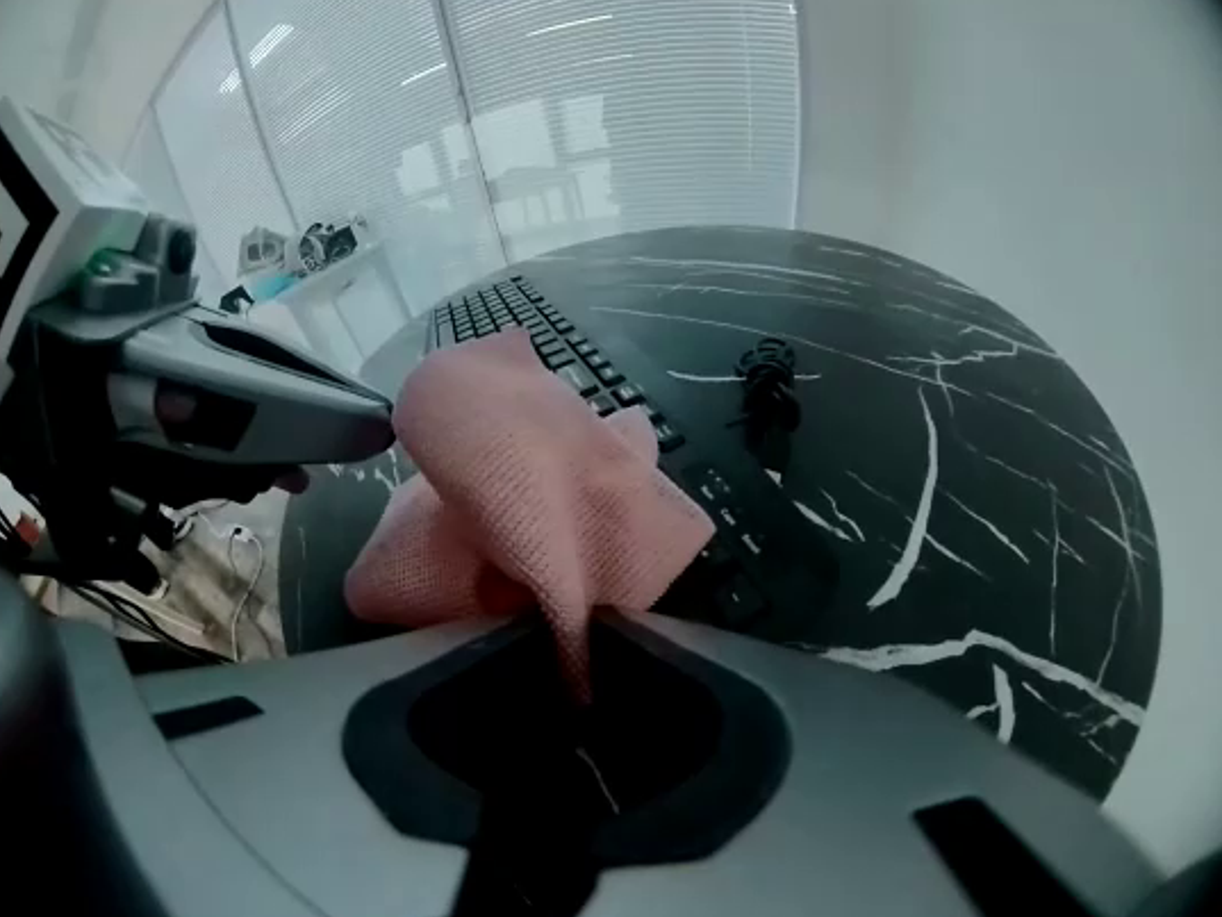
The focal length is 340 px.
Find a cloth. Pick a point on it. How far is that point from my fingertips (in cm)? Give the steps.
Where the fingertips would meet: pixel (563, 597), depth ≈ 10.7 cm
Cloth: pixel (529, 476), depth ≈ 10.9 cm
Ahead = object depth − fingertip depth = 10.9 − 10.7 = 0.2 cm
Right of the fingertips ≈ -1.1 cm
Down from the fingertips ≈ -4.0 cm
Total distance = √(ahead² + right² + down²) = √(0.2² + (-1.1)² + (-4.0)²) = 4.2 cm
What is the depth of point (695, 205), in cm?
99.9
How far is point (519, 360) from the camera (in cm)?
13.2
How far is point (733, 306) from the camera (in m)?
0.301
